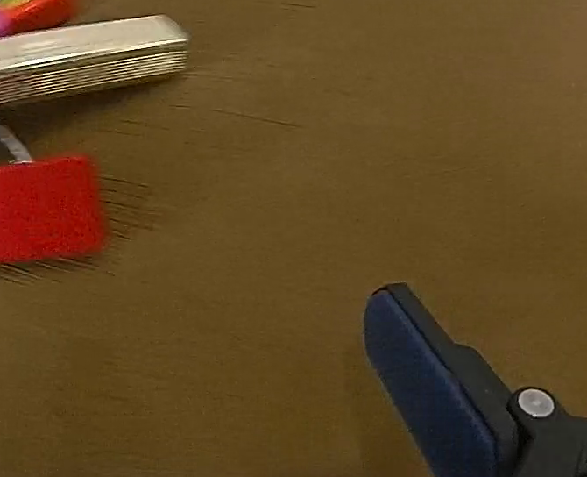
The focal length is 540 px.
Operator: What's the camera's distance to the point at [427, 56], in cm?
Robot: about 20.9 cm
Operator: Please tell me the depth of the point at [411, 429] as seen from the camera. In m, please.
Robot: about 0.098 m
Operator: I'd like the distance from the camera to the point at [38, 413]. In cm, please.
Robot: about 13.3 cm
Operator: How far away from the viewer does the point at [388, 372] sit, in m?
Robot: about 0.108 m
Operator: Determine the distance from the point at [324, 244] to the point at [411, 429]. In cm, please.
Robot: about 7.7 cm
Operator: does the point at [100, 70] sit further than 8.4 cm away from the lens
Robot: yes
